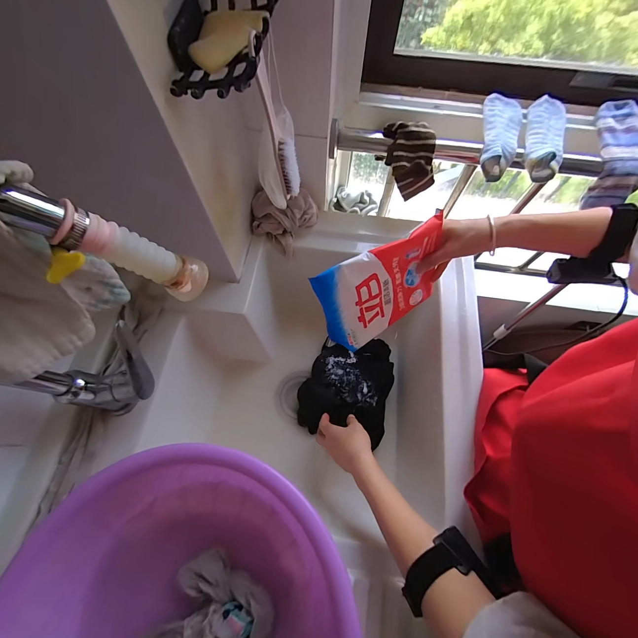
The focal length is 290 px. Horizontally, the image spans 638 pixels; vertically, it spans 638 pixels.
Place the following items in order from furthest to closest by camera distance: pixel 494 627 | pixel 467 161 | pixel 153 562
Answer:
pixel 467 161, pixel 153 562, pixel 494 627

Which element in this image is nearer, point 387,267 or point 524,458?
point 524,458

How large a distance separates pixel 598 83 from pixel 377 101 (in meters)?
0.371

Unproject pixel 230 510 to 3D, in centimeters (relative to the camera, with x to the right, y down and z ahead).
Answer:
(-11.7, 25.2, 38.1)

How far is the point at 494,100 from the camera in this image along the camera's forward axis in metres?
0.502

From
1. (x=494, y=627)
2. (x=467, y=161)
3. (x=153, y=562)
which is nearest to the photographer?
(x=494, y=627)

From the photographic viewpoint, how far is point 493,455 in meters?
0.340

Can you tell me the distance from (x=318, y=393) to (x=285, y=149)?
41.8 centimetres

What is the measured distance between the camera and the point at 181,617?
1.075ft

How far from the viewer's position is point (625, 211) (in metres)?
0.319

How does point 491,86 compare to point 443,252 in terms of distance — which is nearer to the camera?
point 443,252

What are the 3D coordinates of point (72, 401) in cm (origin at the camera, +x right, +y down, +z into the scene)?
(-30.1, 10.0, 35.3)

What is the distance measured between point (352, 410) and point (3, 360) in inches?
19.16

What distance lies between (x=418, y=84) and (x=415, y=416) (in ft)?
2.039

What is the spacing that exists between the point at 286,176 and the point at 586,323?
101.7 cm

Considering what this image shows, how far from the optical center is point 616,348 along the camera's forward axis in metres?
0.232

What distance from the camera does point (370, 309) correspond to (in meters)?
0.427

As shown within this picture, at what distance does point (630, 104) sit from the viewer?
0.486 metres

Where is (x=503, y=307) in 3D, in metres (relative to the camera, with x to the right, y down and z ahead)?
(0.522, -0.031, 0.819)

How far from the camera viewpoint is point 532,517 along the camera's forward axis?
0.232 meters

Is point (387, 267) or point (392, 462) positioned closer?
point (387, 267)

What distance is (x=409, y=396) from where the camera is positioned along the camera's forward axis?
1.929 feet

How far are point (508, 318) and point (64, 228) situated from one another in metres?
0.956
